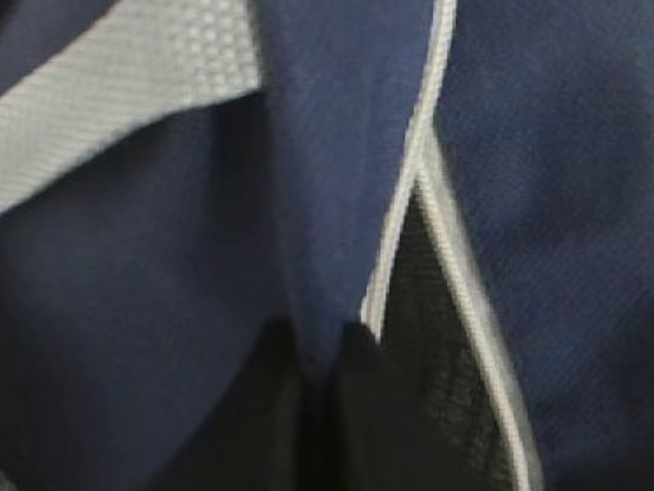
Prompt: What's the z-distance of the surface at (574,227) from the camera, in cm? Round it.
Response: Looks like 15 centimeters.

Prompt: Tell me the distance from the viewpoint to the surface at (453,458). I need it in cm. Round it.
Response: Approximately 9 centimeters.

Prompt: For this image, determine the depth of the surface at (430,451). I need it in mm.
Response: Somewhere near 86 millimeters.

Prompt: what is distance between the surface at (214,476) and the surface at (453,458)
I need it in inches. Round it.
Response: Best guess: 1 inch.

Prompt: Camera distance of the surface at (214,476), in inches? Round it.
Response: The camera is 3 inches from the surface at (214,476).

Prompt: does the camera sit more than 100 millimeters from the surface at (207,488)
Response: No

